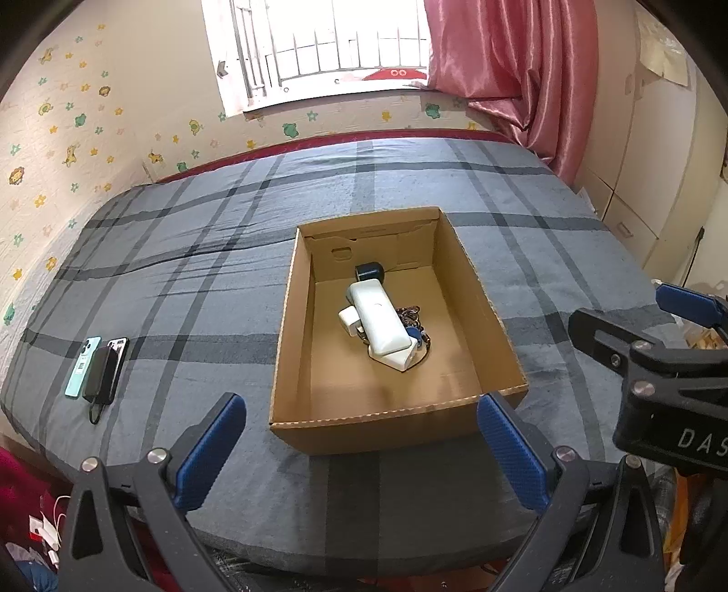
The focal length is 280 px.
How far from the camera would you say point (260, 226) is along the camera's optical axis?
0.624m

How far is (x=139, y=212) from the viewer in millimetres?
806

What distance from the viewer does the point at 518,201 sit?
1.931 ft

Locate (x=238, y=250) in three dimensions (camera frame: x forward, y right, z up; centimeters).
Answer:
(57.5, -26.9, 14.5)

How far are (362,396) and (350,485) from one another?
0.364 feet

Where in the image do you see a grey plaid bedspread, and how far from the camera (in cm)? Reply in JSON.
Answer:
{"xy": [182, 283], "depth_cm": 52.1}

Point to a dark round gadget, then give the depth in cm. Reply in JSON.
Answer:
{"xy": [370, 272], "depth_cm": 42.4}

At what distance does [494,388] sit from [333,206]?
53.4 cm

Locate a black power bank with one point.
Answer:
[101, 374]

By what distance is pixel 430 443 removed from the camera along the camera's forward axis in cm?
28.1

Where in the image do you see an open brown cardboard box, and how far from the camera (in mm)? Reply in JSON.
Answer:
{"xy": [460, 292], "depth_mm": 356}

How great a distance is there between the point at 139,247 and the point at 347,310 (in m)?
0.768

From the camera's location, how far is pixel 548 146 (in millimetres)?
936

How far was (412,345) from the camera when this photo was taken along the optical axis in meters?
0.343

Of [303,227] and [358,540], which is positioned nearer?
[358,540]

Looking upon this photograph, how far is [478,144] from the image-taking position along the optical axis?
0.824 m

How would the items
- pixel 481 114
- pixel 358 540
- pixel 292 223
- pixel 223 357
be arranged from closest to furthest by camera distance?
pixel 358 540
pixel 223 357
pixel 292 223
pixel 481 114

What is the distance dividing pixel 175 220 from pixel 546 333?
1.004 metres

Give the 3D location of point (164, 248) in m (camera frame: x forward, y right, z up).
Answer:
(0.634, -0.543, 0.187)

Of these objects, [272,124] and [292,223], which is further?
[272,124]

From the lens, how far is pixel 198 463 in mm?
67
